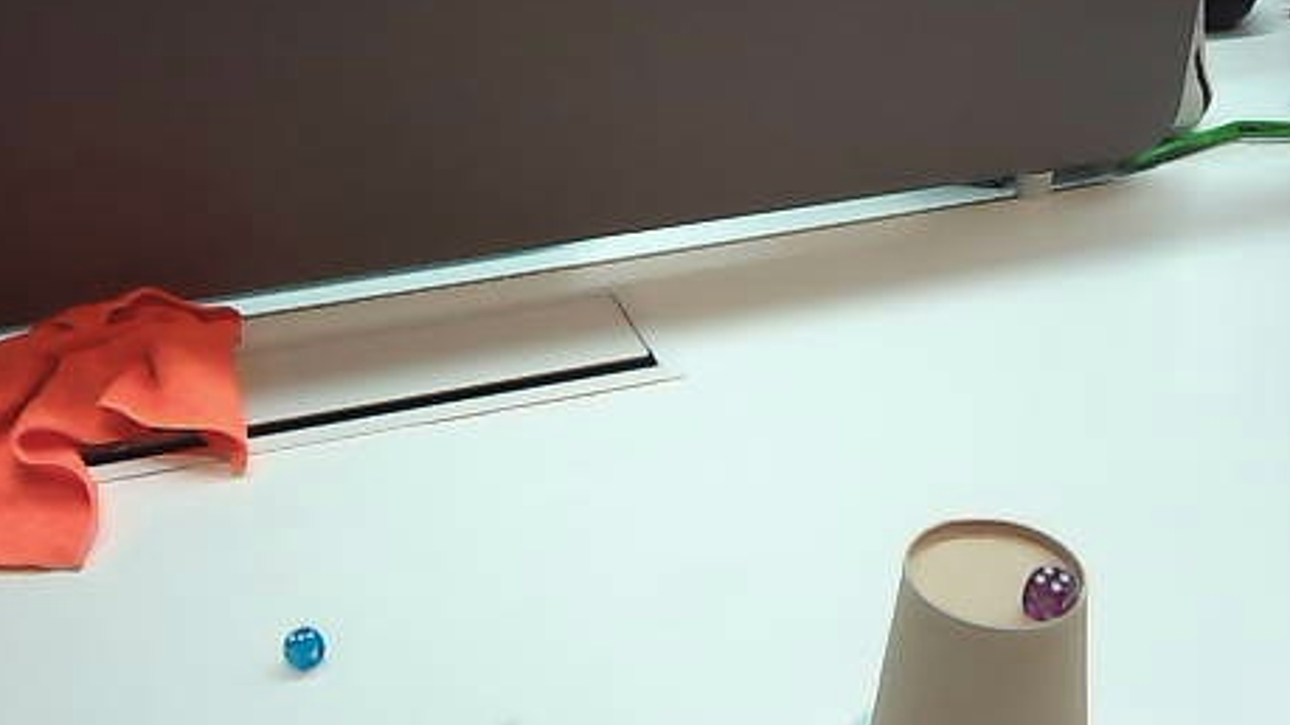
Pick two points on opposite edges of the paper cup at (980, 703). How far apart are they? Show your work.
Real span ≈ 6.2 cm
Opposite edges: (875, 703), (1086, 703)
Apparent span = 1086 - 875 = 211 px
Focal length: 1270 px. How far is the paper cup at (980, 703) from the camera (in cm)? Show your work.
Distance from the camera = focal length * real span / apparent span = 1270 * 6.2 / 211 = 37.3 cm
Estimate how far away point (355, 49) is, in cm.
68.3
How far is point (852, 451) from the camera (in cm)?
60.8
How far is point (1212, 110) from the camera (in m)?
1.026
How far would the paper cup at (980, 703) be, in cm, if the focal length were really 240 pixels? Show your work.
Distance from the camera = focal length * real span / apparent span = 240 * 6.2 / 211 = 7.1 cm
